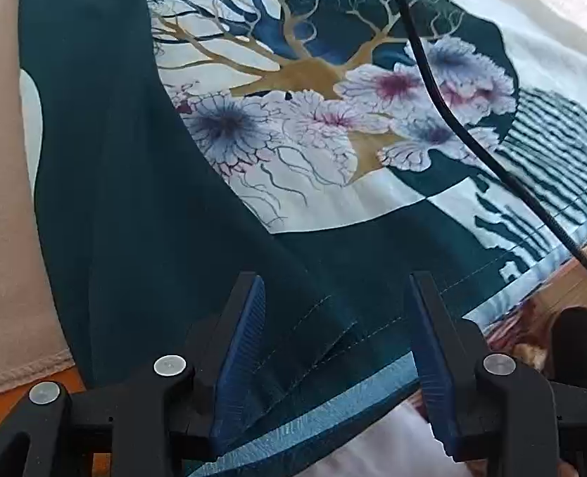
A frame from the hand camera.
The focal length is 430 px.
Compare point x=281, y=436 with point x=552, y=191: which one is closer to the camera? That would be point x=281, y=436.
Does the photo show a teal printed garment? Return a boolean. true
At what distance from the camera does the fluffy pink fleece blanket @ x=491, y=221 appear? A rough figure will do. I'd need a view that shows the fluffy pink fleece blanket, and this one doesn't.
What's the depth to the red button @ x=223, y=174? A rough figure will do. This image doesn't seem to have a red button in it.
